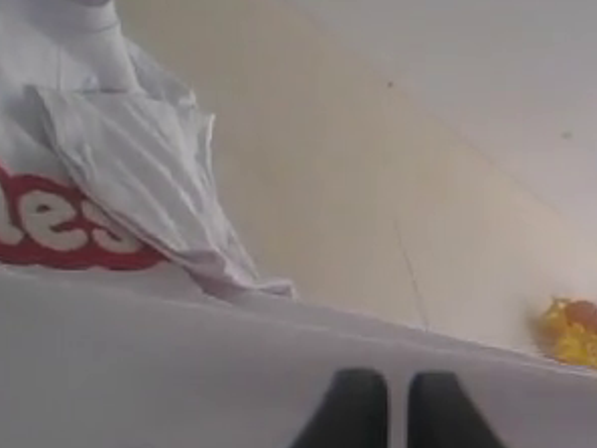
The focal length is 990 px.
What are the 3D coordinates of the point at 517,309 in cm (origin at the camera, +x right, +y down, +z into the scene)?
(28.2, 11.1, 125.8)

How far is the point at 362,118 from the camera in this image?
42.00 inches

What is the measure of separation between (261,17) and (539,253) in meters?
0.698

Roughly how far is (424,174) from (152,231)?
58.8 centimetres

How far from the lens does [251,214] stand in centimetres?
77.1

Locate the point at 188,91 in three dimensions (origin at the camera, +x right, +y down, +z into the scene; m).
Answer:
(-0.079, -0.096, 0.738)

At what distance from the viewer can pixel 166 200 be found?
0.655 meters

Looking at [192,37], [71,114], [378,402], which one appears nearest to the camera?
[378,402]

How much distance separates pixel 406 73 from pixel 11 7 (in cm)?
64.1

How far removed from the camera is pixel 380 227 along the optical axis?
0.978 meters

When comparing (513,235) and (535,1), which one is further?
(513,235)

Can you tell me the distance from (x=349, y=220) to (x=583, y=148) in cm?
68.1

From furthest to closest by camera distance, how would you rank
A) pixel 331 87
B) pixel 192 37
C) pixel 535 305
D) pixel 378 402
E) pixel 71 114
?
pixel 535 305
pixel 331 87
pixel 192 37
pixel 71 114
pixel 378 402

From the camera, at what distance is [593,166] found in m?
1.539

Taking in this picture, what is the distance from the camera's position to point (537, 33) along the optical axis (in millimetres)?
1161

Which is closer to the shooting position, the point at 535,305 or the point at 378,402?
the point at 378,402

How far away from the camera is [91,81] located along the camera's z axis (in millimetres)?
648

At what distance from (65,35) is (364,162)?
17.15 inches

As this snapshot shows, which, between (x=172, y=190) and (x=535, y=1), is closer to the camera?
(x=172, y=190)

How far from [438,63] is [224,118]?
17.65 inches

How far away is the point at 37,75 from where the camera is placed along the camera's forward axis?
61.0 centimetres

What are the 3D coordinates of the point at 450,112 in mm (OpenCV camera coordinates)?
(198, -147, 1283)

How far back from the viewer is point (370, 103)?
1.106 m
